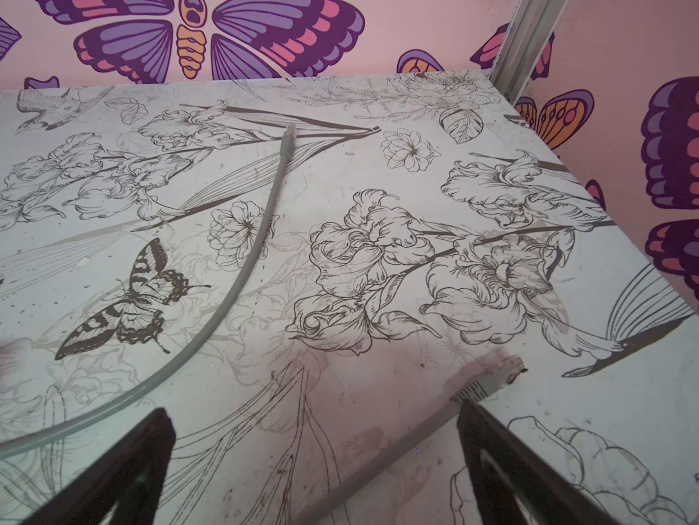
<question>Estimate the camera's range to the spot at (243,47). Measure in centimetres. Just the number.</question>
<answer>34.2</answer>
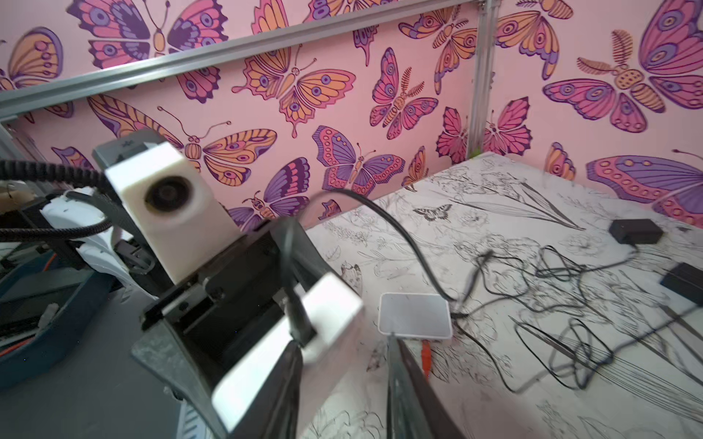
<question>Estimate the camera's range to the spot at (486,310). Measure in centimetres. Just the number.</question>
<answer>37.7</answer>
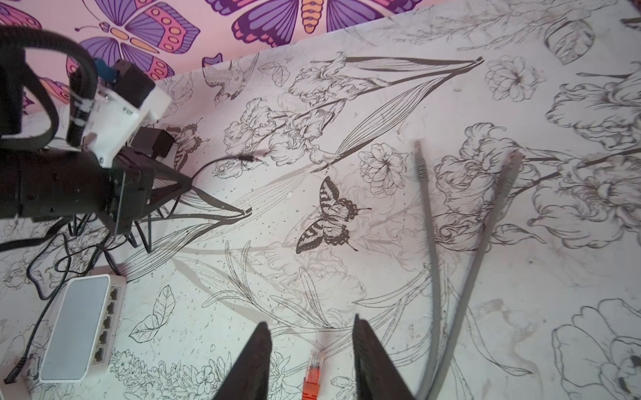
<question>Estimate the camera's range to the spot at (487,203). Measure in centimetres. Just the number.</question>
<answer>24.5</answer>
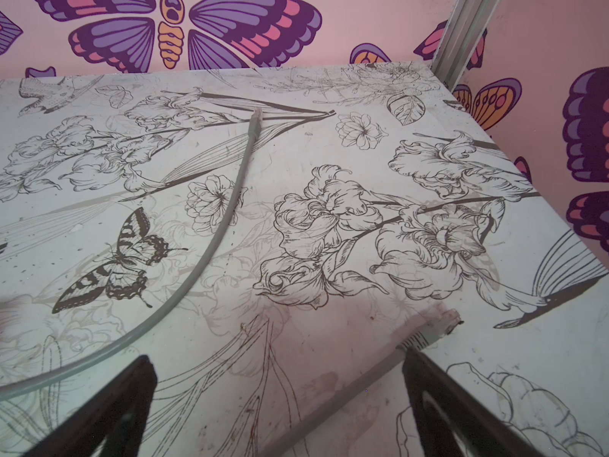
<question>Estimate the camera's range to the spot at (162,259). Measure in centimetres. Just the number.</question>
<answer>18.7</answer>
